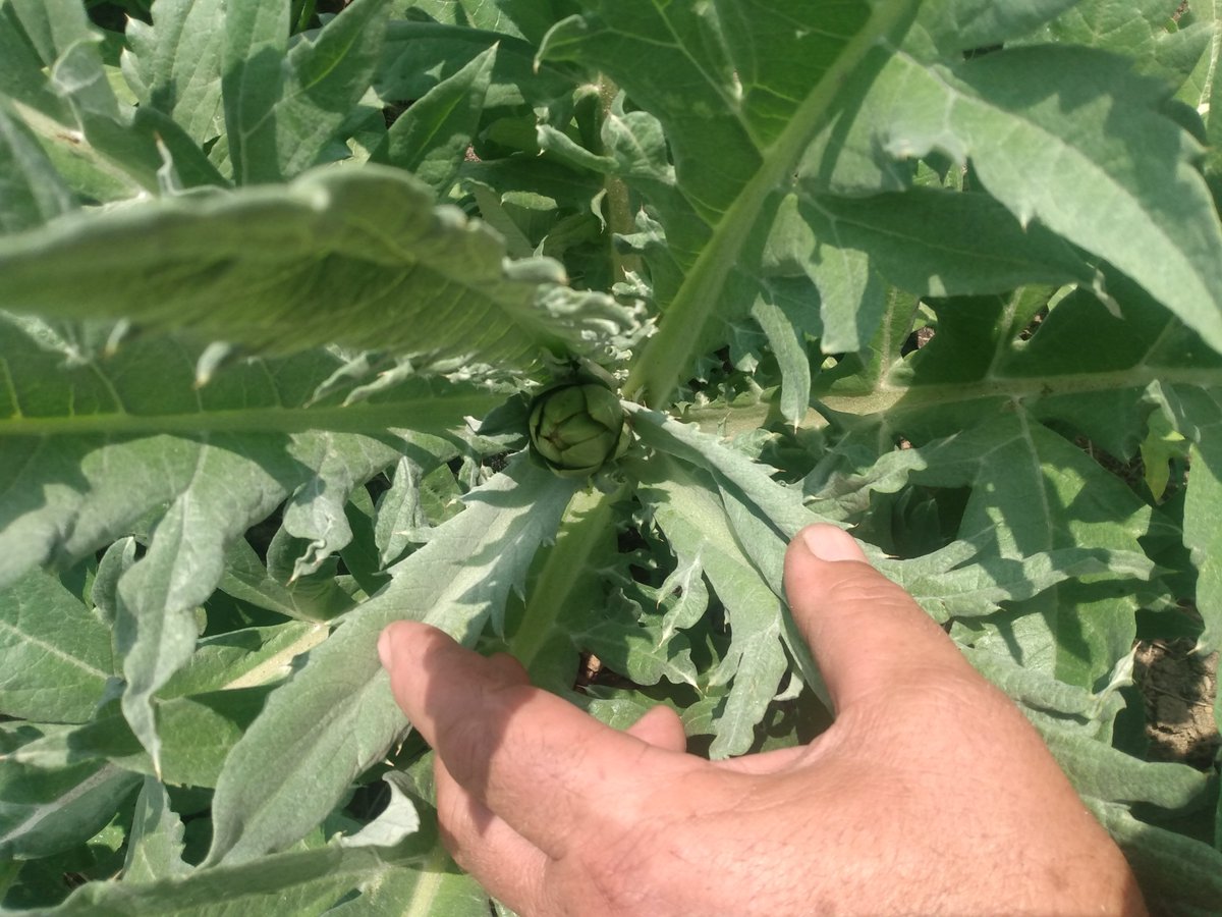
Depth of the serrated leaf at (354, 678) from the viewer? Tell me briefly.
31.4 cm, roughly.

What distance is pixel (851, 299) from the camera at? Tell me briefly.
Depth: 28.7 cm.

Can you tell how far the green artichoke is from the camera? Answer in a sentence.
It's 32.4 cm away.

